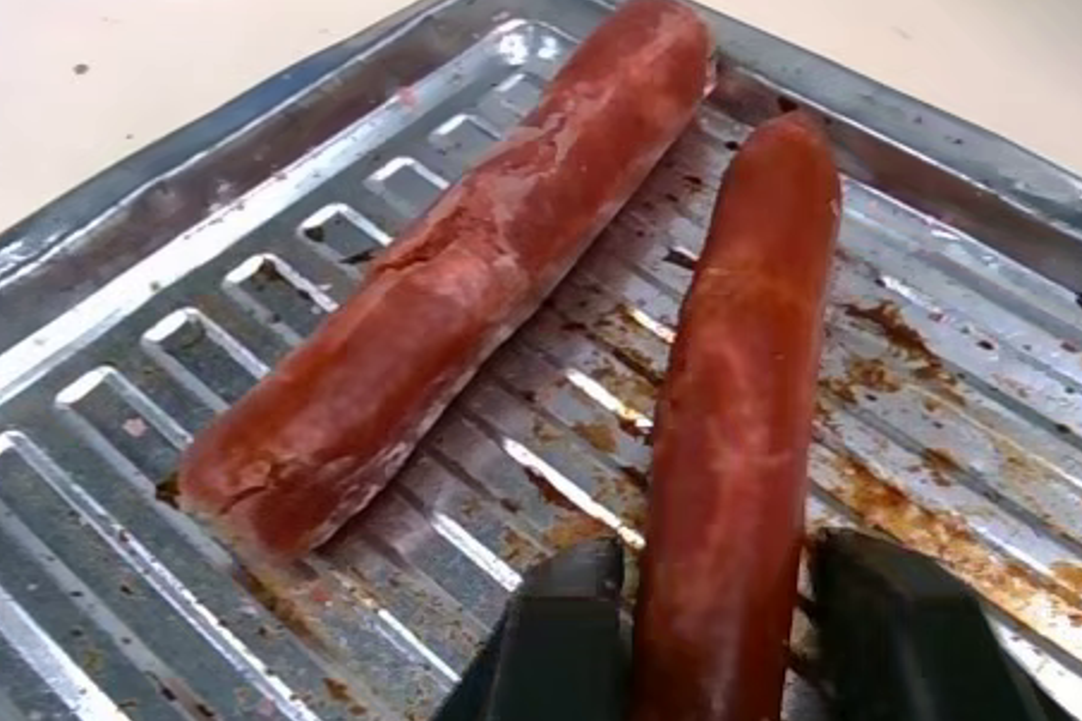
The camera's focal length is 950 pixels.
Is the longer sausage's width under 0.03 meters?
yes
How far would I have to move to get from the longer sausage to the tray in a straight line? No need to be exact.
approximately 0.05 meters
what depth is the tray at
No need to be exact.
approximately 0.12 meters
